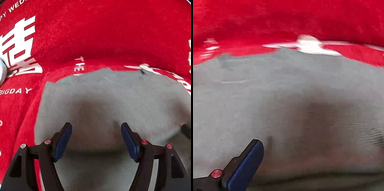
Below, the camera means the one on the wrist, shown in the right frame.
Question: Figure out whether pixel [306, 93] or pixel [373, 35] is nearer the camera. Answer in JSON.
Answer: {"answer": "pixel [306, 93]"}

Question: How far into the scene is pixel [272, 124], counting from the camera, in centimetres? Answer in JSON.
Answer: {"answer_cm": 16.1}

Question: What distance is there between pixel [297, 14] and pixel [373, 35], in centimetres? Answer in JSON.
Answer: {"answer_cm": 14.3}

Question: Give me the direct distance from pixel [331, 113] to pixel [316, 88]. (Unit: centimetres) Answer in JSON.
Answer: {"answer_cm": 4.1}

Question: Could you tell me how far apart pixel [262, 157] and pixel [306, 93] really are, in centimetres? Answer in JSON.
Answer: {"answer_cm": 9.5}

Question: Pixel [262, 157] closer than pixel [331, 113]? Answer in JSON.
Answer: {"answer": true}

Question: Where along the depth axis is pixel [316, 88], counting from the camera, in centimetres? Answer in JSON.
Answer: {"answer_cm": 18.5}

